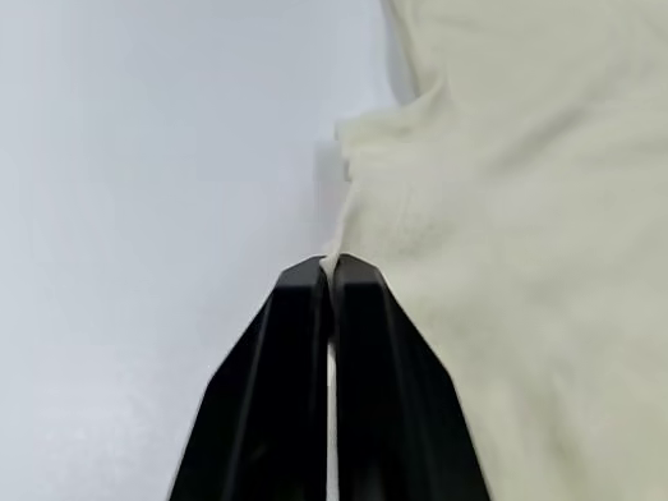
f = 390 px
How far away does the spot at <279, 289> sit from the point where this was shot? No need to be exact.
Its depth is about 7 cm.
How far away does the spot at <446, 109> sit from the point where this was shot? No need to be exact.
Its depth is about 20 cm.
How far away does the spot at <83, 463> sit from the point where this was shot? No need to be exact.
Its depth is about 13 cm.
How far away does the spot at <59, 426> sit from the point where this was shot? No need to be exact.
Its depth is about 13 cm.
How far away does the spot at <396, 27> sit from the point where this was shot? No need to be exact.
Its depth is about 23 cm.
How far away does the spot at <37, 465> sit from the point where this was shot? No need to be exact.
Its depth is about 13 cm.
